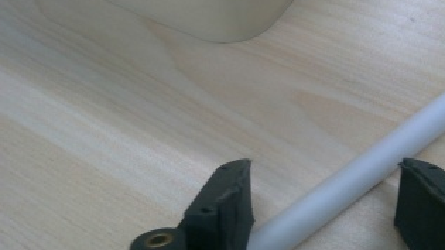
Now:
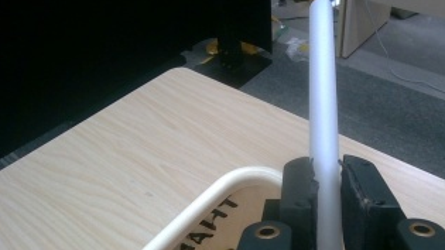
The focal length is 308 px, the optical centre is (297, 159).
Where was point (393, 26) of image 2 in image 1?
out of view
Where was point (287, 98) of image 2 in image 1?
out of view
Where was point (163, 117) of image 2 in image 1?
out of view
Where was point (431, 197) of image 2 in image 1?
out of view
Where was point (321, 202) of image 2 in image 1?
moved
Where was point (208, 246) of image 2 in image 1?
out of view
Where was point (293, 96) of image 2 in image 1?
out of view
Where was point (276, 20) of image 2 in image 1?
out of view
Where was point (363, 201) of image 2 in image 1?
on the gripper
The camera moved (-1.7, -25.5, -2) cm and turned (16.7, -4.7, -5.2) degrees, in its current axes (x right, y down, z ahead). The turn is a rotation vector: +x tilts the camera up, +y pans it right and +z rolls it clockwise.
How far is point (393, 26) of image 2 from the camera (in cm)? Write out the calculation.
Match in image 1: out of view, so can't triangulate
Depth by eye ~ 191.2 cm
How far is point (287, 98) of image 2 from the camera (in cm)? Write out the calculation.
Match in image 1: out of view, so can't triangulate
Depth by eye ~ 146.5 cm
